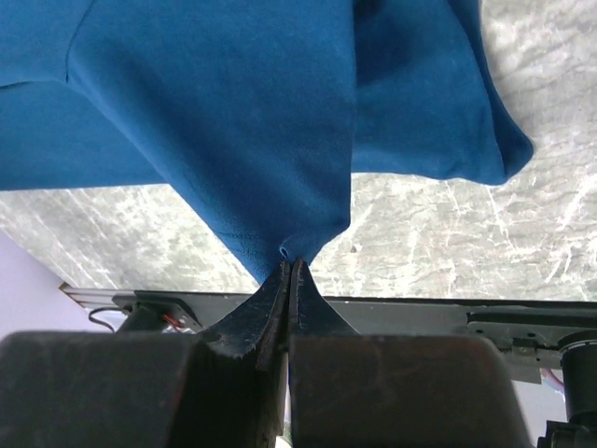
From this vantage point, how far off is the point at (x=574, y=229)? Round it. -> 23 cm
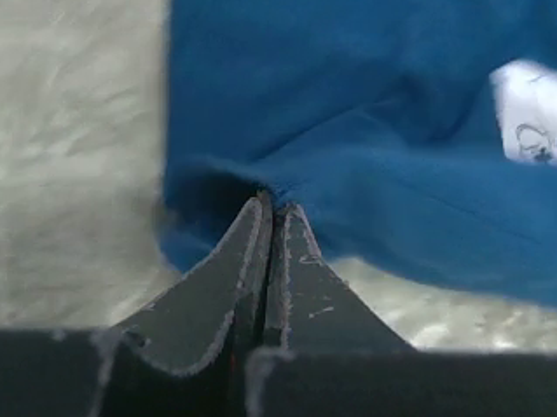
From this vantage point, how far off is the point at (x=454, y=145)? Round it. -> 45 cm
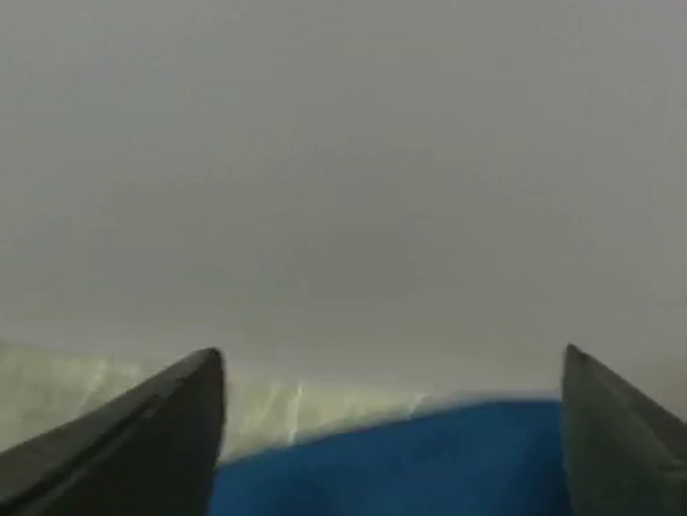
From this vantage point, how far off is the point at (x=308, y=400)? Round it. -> 53 cm
